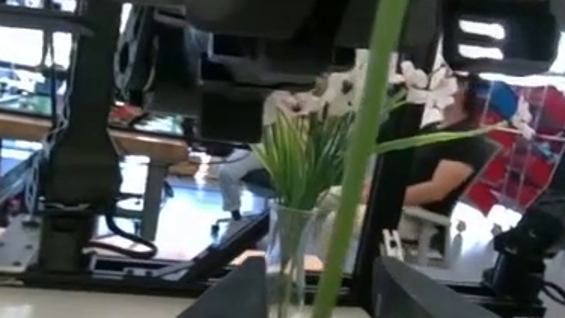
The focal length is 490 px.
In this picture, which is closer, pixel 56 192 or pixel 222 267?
pixel 56 192

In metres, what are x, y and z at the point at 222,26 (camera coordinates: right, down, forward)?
(-0.016, -0.035, 0.132)

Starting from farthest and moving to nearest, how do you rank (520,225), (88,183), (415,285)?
(520,225) > (88,183) > (415,285)

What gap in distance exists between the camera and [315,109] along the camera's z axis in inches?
15.29

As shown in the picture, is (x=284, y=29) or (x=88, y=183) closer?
(x=284, y=29)

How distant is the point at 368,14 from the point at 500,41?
2.41 inches

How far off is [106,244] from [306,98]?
30.3cm

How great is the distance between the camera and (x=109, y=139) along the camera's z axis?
49.4 centimetres

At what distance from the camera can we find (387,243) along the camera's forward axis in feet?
1.93

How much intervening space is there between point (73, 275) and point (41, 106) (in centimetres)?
162.3

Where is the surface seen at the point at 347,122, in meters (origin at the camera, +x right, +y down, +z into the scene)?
(0.053, -0.029, 0.410)

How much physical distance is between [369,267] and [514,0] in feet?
1.54

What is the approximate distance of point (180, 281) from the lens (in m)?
0.54

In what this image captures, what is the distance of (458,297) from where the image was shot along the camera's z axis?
0.269 ft

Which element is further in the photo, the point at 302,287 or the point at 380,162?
the point at 380,162

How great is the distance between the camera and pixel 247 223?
54.9 cm

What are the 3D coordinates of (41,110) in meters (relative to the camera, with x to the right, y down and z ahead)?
(-0.902, -0.179, 1.824)

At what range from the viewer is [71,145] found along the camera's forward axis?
0.48 metres

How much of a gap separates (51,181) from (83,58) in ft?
0.41

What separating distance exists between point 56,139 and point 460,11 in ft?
1.38

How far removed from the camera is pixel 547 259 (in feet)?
2.23

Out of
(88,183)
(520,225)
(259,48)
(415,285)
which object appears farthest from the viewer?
(520,225)

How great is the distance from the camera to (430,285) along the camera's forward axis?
3.45 inches
